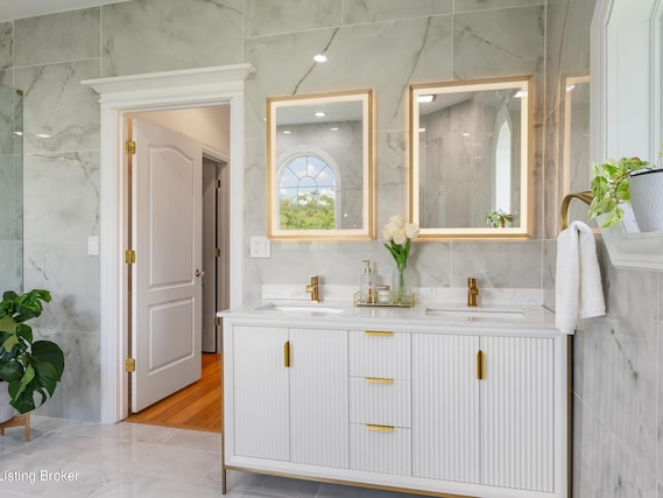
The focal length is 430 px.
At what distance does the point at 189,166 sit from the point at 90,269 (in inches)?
46.0

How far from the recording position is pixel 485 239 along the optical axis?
7.09 feet

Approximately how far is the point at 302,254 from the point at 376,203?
0.50 meters

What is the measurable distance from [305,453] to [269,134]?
1.64 meters

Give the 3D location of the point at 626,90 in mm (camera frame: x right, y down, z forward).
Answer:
(807, -434, 1196)

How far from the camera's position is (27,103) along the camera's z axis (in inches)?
111

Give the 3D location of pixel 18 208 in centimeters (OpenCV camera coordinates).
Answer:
(-207, -27, 281)

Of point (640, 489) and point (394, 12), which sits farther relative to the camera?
point (394, 12)

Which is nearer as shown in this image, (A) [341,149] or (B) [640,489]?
(B) [640,489]

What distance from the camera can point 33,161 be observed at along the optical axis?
2825 mm

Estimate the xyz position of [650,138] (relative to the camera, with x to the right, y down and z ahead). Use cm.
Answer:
(82, -28, 112)

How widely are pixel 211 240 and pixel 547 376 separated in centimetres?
352

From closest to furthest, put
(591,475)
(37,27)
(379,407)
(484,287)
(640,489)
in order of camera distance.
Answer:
(640,489) < (591,475) < (379,407) < (484,287) < (37,27)

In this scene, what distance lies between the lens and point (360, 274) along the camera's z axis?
2308 millimetres

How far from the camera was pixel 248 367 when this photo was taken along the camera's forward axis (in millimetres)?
1982

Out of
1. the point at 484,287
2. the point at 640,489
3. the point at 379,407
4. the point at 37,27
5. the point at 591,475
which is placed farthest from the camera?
the point at 37,27

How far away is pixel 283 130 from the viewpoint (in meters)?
2.40

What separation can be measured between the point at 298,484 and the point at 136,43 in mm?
2676

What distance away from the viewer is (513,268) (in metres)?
2.16

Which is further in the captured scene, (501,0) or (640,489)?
(501,0)

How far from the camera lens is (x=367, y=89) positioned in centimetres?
229

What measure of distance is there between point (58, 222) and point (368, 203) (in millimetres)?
2037

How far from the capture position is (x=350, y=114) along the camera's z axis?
7.58 feet
